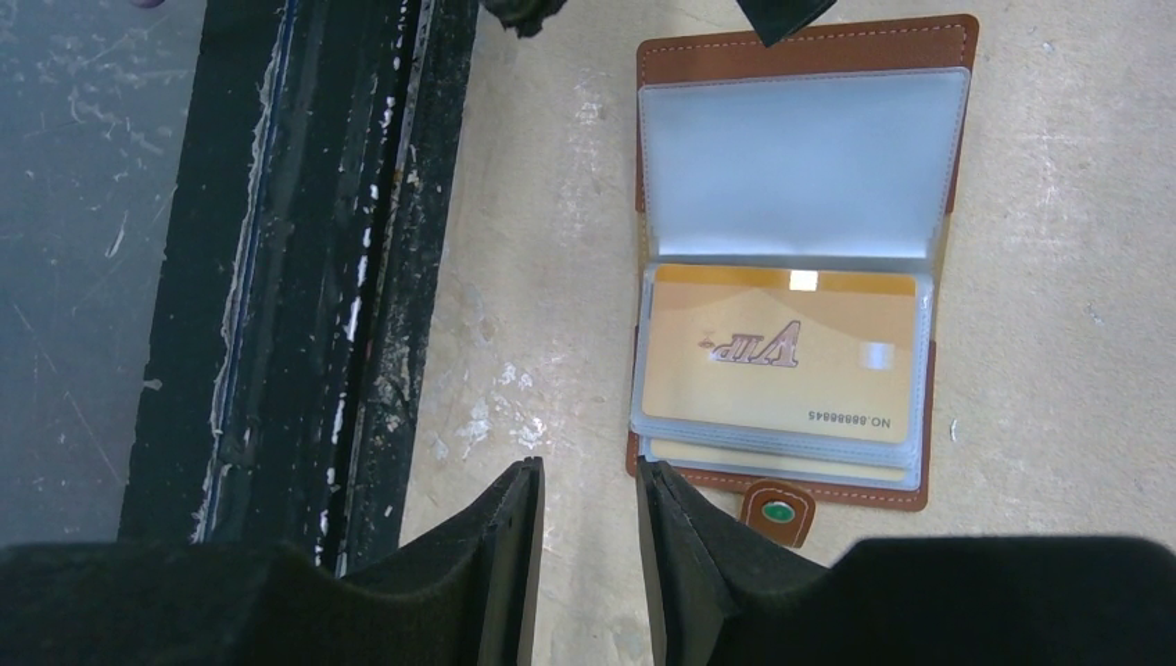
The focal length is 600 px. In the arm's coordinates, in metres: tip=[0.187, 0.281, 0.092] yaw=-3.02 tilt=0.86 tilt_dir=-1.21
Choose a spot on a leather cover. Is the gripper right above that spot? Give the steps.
Leather cover: at (928, 42)
Where the gripper would land: (649, 454)
Offset right in the image: about 0.093 m
Offset up in the image: about 0.125 m
Image right, in the arm's axes = (cos(yaw), sin(yaw)) = (cos(-3.02), sin(-3.02)) = (-0.993, -0.121)
Image up, in the arm's axes = (-sin(yaw), cos(yaw)) = (0.121, -0.993)
Move = offset right * image right + offset up * image up = 0.093 * (-0.993, -0.121) + 0.125 * (0.121, -0.993) = (-0.077, -0.135) m
Goal = tip + move = (0.187, 0.281) + (-0.077, -0.135) = (0.110, 0.146) m
Length of the move = sqrt((-0.077)^2 + (-0.135)^2) = 0.155 m
Lined up (within 0.02 m)? 0.155 >= 0.02, so no
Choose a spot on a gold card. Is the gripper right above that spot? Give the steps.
Gold card: at (777, 346)
Where the gripper would land: (649, 454)
Offset right in the image: about 0.048 m
Offset up in the image: about 0.038 m
Image right, in the arm's axes = (cos(yaw), sin(yaw)) = (cos(-3.02), sin(-3.02)) = (-0.993, -0.121)
Image up, in the arm's axes = (-sin(yaw), cos(yaw)) = (0.121, -0.993)
Move = offset right * image right + offset up * image up = 0.048 * (-0.993, -0.121) + 0.038 * (0.121, -0.993) = (-0.043, -0.044) m
Goal = tip + move = (0.187, 0.281) + (-0.043, -0.044) = (0.144, 0.237) m
Length of the move = sqrt((-0.043)^2 + (-0.044)^2) = 0.062 m
Lined up (within 0.02 m)? 0.062 >= 0.02, so no
